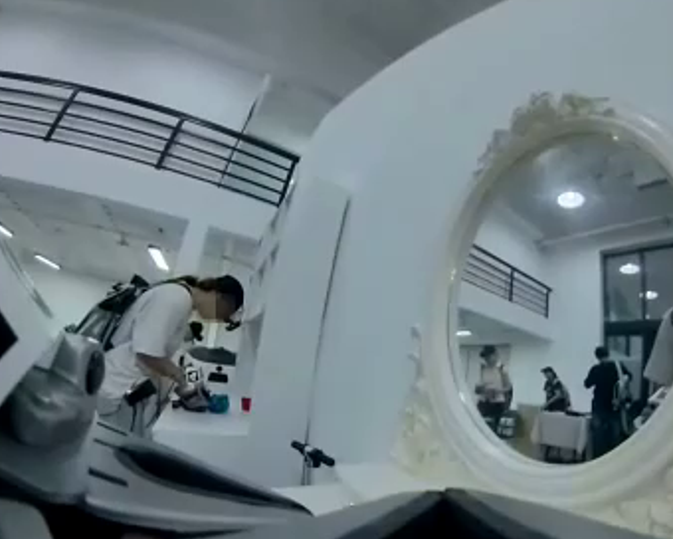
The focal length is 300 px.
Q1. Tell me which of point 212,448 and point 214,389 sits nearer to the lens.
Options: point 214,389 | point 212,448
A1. point 212,448

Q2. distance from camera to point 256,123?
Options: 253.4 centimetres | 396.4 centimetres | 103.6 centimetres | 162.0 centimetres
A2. 396.4 centimetres

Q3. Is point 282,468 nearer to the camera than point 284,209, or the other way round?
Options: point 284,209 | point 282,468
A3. point 282,468

